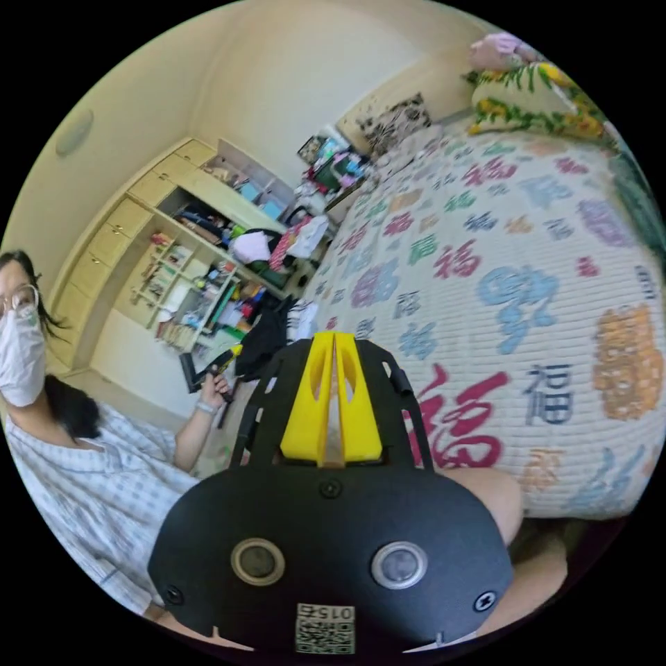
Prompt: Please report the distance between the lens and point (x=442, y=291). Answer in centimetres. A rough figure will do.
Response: about 37 cm

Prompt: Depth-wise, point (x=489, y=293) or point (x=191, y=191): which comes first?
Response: point (x=489, y=293)

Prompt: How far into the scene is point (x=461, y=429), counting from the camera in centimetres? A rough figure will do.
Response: about 23 cm

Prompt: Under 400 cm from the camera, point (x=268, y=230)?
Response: yep

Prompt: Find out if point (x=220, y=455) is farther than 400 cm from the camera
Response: nope

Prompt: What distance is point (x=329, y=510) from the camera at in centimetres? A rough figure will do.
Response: about 4 cm

